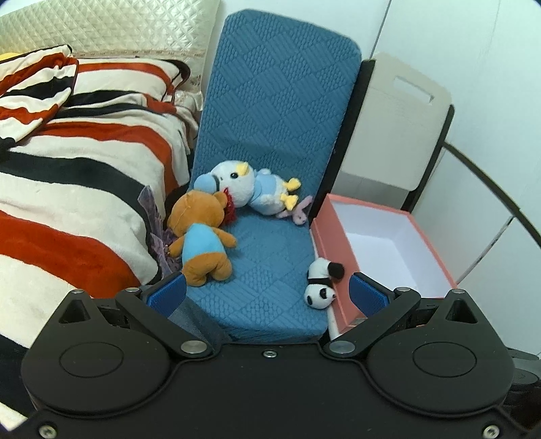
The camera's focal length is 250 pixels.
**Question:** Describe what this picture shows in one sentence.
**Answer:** A dark gripper with blue pads is held over a blue quilted surface with several plush toys and an open pink box, next to a striped blanket.

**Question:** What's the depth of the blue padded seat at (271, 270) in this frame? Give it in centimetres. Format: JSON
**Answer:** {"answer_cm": 58.0}

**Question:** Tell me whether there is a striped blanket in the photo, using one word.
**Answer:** Yes

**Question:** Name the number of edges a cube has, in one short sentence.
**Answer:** A cube has 12 edges.

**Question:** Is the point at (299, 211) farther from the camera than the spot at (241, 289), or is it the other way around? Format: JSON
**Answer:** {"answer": "point at (299, 211)"}

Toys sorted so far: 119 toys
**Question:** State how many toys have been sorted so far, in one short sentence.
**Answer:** So far, 119 toys have been sorted.

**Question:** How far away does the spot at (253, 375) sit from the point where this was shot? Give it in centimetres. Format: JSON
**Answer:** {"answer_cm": 4.9}

